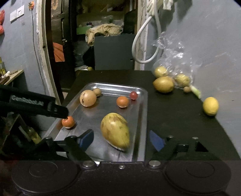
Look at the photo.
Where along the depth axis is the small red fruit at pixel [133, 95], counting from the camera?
It's roughly 0.323 metres from the lens.
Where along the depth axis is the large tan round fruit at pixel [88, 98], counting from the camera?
It's roughly 0.285 metres from the lens.
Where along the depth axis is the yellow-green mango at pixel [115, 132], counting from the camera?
It's roughly 0.185 metres from the lens.
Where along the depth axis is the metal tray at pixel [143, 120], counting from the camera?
It's roughly 0.248 metres from the lens.
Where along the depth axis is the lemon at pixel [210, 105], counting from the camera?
It's roughly 0.260 metres from the lens.
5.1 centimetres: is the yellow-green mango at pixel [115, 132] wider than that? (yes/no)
Yes.
